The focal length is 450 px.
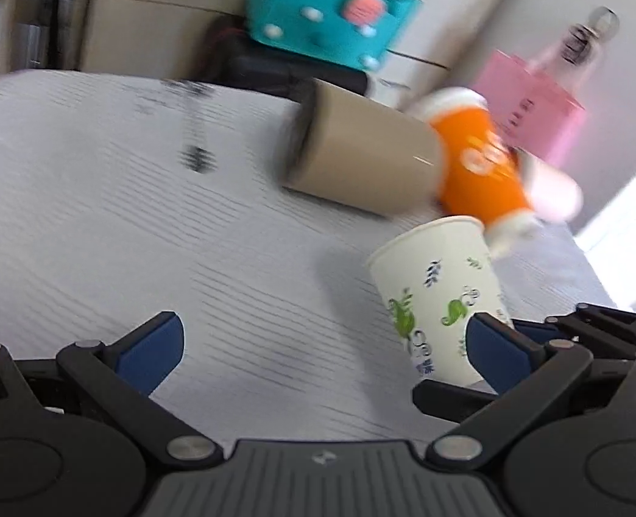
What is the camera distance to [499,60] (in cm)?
102.4

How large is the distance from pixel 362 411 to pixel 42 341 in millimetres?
165

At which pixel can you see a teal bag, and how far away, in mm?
(334, 11), 753 mm

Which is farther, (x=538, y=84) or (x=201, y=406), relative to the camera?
(x=538, y=84)

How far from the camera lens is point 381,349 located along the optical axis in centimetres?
26.8

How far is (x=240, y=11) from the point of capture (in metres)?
0.878

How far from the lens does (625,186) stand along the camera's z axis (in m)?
0.837

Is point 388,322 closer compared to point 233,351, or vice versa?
point 233,351

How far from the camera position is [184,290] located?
23.2 cm

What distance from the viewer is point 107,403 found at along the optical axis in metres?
0.074

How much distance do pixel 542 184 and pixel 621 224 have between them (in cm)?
74.7

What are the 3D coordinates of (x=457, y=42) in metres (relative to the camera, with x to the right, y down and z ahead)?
(0.423, -0.638, 1.206)

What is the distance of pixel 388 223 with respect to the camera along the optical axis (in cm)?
34.5

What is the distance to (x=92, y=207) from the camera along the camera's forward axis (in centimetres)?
23.2

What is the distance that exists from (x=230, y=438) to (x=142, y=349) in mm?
99

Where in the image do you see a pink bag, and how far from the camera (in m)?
[529,109], 0.981 m

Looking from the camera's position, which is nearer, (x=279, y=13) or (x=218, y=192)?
(x=218, y=192)

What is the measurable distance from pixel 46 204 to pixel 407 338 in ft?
0.667

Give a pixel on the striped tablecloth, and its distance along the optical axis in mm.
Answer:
(103, 231), 228 mm

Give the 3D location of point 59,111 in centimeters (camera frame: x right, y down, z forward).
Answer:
(-17.5, -9.4, 25.8)
